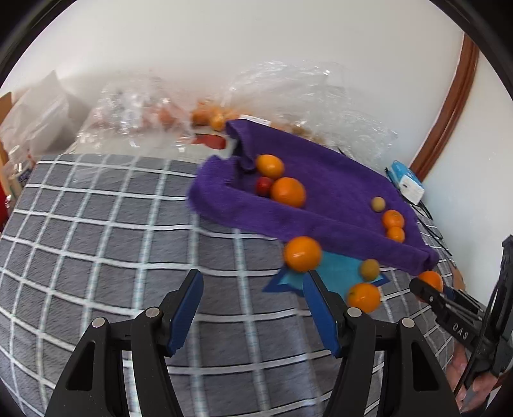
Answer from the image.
camera to the red fruit distance pls
Tell me briefly.
From where the picture was taken, the red fruit is about 0.219 metres away.
Any idea how wide the orange is? Tell me briefly.
The span of the orange from edge to edge is 0.035 metres.
How far does the towel lie from the point of view of this shot? Tell me briefly.
Looking through the camera, the towel is about 0.278 metres away.
